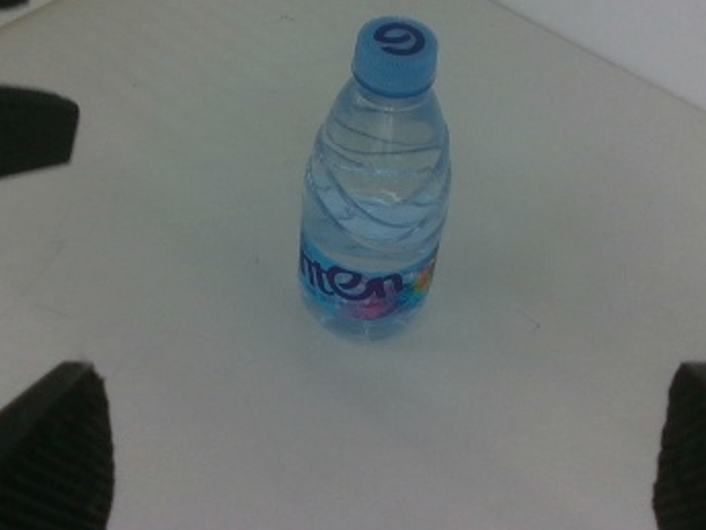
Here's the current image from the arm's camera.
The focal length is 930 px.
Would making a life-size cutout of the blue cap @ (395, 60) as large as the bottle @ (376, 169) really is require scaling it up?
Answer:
Yes
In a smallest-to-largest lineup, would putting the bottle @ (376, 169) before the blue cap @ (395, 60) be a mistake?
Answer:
Yes
